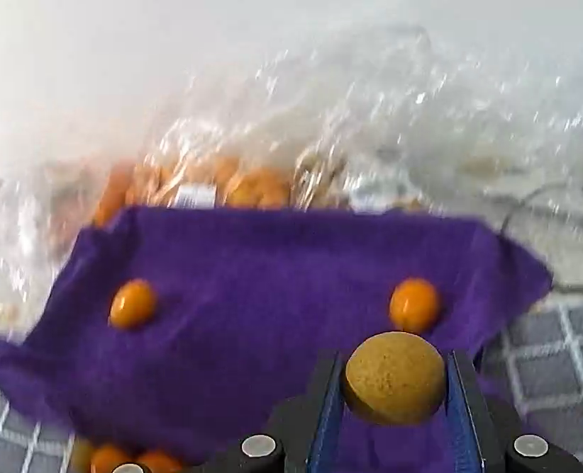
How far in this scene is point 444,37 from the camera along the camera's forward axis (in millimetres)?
382

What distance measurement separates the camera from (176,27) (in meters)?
0.439

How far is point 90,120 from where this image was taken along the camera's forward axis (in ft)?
1.754

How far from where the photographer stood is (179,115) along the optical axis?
0.433 meters

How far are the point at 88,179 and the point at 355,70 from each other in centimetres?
31.9

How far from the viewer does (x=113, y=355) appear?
0.314m

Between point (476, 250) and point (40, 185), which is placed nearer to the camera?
point (476, 250)

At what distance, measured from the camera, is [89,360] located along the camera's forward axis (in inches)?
12.34

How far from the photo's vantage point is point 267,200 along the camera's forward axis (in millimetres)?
406

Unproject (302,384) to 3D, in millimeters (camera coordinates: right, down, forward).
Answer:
(4, 91, 260)

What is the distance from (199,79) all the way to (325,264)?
21.7 centimetres

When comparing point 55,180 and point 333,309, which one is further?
point 55,180

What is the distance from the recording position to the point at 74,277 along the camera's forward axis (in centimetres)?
35.3

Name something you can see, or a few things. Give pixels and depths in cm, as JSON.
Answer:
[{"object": "yellowish-brown round fruit", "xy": [395, 366], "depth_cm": 10.2}]

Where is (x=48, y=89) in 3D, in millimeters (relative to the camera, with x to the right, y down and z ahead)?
(-350, -200, 520)

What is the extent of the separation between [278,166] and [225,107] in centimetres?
8.3

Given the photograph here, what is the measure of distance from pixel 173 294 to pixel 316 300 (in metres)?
0.124

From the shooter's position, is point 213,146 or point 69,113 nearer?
point 213,146
